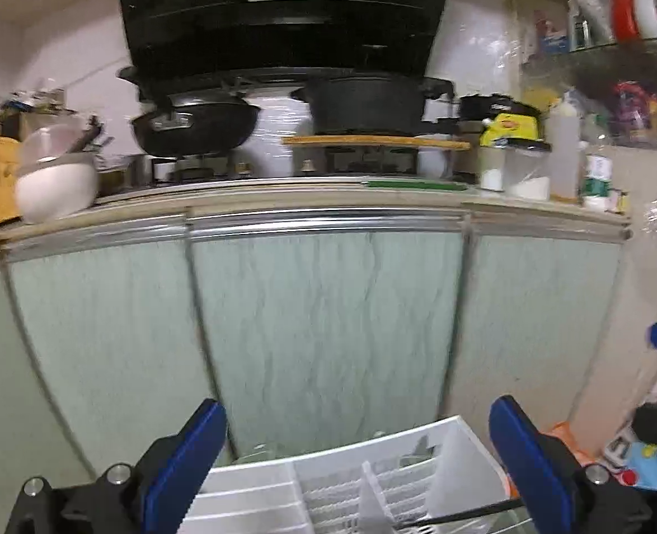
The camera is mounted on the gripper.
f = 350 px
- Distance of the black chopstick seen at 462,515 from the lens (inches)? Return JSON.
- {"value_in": 7.0}
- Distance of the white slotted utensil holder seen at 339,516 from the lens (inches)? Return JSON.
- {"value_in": 9.5}
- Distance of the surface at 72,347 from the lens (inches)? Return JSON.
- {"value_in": 21.2}
